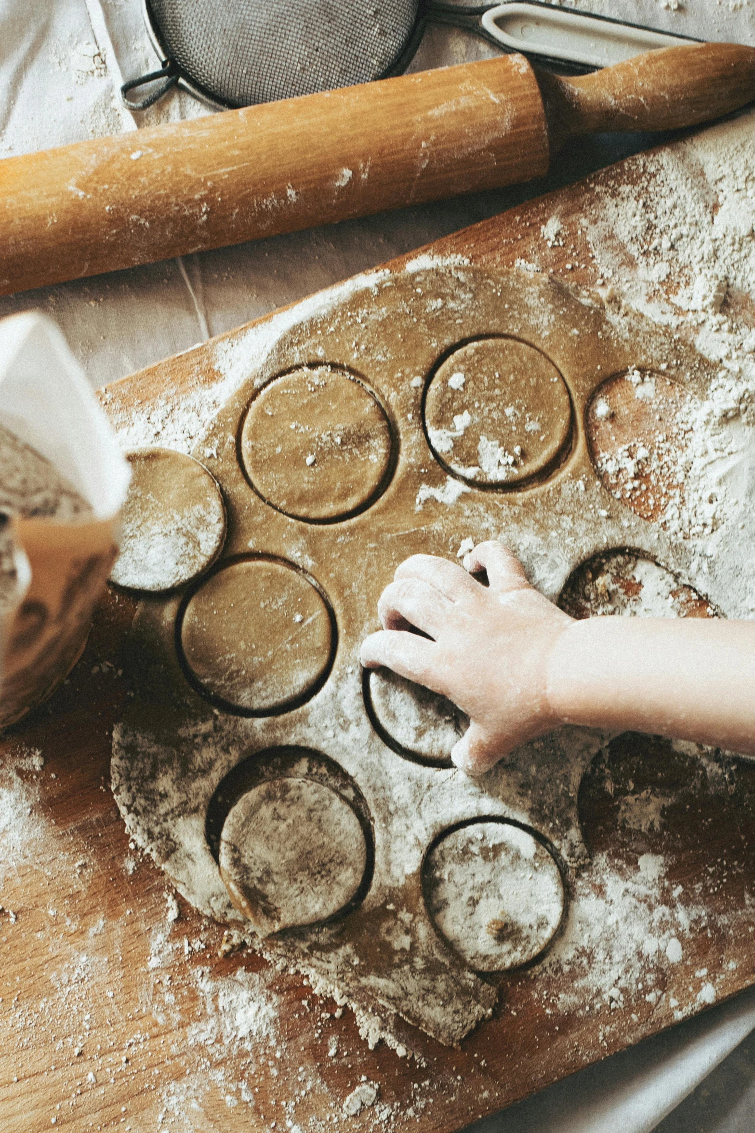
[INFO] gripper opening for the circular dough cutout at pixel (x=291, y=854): 6.1 cm.
